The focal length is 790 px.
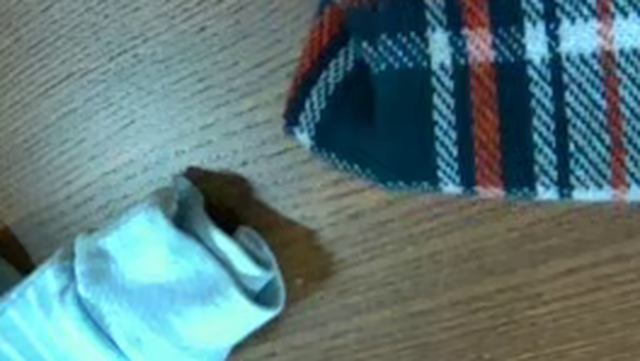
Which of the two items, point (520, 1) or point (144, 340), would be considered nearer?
point (520, 1)

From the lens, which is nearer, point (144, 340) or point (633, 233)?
point (633, 233)

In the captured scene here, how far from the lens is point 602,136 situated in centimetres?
13.0

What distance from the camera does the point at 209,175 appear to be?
0.636 ft

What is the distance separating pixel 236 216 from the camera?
19.5 centimetres

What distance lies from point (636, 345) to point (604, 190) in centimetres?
5.2

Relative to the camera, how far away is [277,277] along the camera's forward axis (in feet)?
0.620

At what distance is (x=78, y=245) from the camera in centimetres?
19.1

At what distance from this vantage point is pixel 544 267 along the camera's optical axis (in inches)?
6.71

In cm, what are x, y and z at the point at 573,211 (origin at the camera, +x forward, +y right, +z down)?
(16.5, 5.1, 0.6)

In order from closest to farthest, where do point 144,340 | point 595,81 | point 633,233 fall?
point 595,81, point 633,233, point 144,340

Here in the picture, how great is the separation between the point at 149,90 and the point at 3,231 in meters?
0.072

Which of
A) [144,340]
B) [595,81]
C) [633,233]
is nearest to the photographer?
[595,81]

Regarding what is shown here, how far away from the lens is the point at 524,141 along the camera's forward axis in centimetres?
13.3

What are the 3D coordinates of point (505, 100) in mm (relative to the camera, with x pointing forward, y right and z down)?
(133, 30, -13)

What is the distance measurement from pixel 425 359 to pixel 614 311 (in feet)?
0.142

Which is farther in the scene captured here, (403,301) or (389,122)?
(403,301)

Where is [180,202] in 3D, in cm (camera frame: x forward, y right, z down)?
(18.9, -3.4, 0.5)

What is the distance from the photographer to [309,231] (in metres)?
0.188

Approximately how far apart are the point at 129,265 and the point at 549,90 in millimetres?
104

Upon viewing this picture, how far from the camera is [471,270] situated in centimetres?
17.6

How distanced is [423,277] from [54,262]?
0.298 ft
